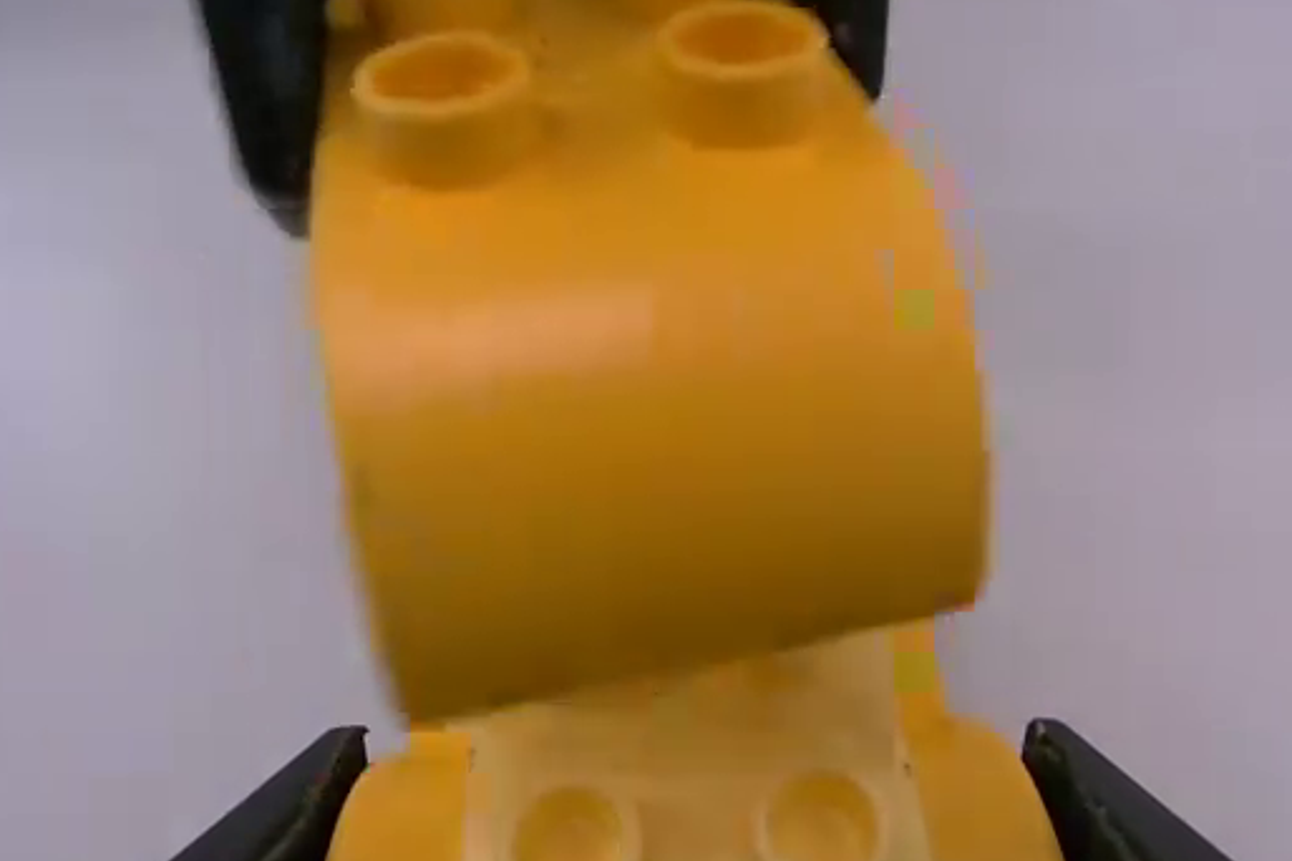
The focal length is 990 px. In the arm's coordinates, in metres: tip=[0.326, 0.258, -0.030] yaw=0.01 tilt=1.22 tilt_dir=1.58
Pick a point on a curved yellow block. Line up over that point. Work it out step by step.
Curved yellow block: pixel (646, 439)
Going straight down, the gripper lands at: (702, 784)
Error right in the image ≈ -0.004 m
Error up in the image ≈ -0.005 m, after correcting for the viewing angle (in raw pixels, the point is above the landing spot)
Image right, in the arm's axes = (cos(yaw), sin(yaw)) = (cos(0.01), sin(0.01)) = (1.000, 0.010)
Image up, in the arm's axes = (-sin(yaw), cos(yaw)) = (-0.010, 1.000)
Move = error right * image right + error up * image up = -0.004 * (1.000, 0.010) + (-0.005) * (-0.010, 1.000) = (-0.004, -0.005) m
New position = tip + move = (0.326, 0.258) + (-0.004, -0.005) = (0.322, 0.253) m
Length of the move = sqrt((-0.004)^2 + (-0.005)^2) = 0.006 m
Lined up before the move (within 0.02 m)? 0.006 < 0.02, so yes
